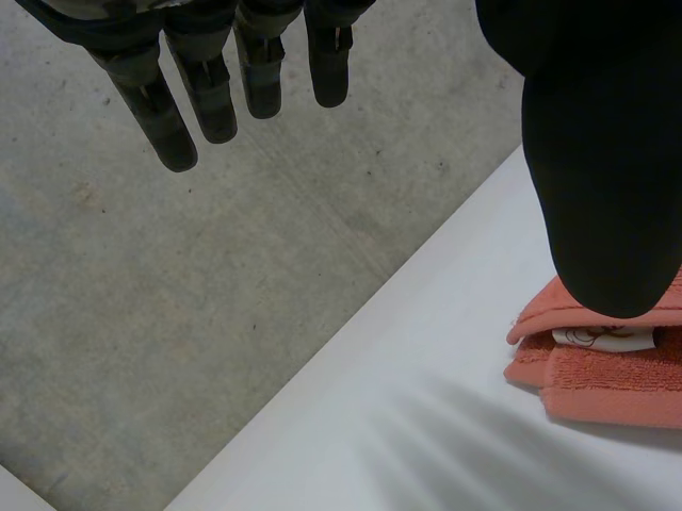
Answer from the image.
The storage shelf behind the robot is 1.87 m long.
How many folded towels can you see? Just one
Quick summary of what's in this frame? A black robot hand hangs over a white surface with a folded coral towel on it, with a grey concrete floor below.
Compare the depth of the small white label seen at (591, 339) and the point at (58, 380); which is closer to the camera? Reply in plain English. The small white label seen at (591, 339) sits closer.
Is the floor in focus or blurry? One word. Focused
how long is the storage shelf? The storage shelf is 1.87 m long.
